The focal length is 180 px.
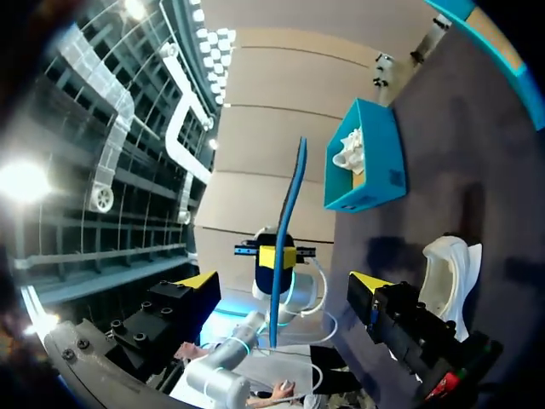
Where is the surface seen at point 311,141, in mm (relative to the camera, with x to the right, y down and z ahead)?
(304, -777, 1914)

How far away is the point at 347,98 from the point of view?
1752 millimetres

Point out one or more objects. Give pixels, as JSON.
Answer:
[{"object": "insole", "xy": [287, 213]}]

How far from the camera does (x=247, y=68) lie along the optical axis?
1.585 meters

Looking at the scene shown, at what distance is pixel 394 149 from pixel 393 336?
51.0 cm

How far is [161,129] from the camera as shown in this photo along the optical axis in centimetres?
463.6

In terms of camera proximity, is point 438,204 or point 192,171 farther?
point 192,171

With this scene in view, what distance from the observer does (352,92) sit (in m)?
1.718

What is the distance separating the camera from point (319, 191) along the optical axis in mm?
1989

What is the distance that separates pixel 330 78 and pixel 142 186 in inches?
235.81

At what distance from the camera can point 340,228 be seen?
898mm

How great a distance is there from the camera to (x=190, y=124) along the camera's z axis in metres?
5.716

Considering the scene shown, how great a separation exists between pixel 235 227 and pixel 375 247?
4.479ft

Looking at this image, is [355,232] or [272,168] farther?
[272,168]

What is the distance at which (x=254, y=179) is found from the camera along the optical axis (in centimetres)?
196.1

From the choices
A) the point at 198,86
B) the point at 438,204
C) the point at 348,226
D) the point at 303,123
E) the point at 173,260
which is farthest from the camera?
the point at 173,260

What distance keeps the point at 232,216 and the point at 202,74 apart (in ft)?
20.570

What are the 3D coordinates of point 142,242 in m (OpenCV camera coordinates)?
(-5.094, 1.176, 4.895)
